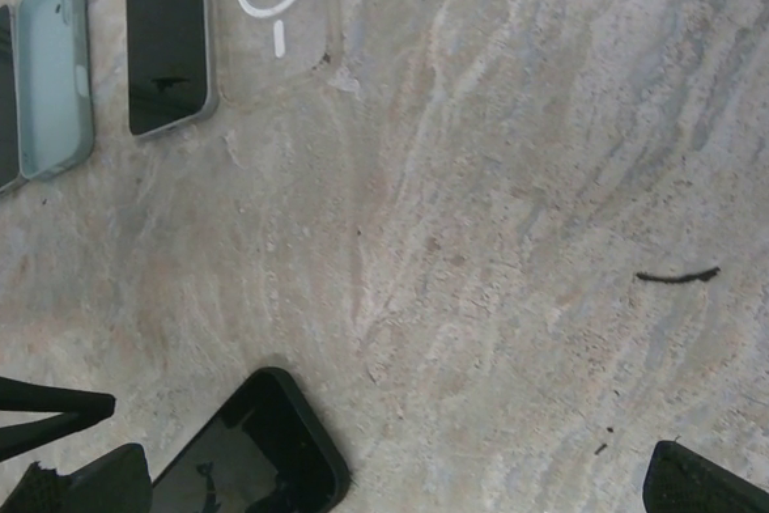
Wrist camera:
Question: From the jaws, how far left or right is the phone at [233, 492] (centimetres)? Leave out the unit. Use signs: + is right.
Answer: -8.0

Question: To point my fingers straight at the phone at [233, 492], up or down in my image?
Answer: down

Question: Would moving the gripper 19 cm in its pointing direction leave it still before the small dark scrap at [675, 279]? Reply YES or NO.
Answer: NO

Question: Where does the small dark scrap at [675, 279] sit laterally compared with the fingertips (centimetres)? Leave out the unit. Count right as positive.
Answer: 9.7

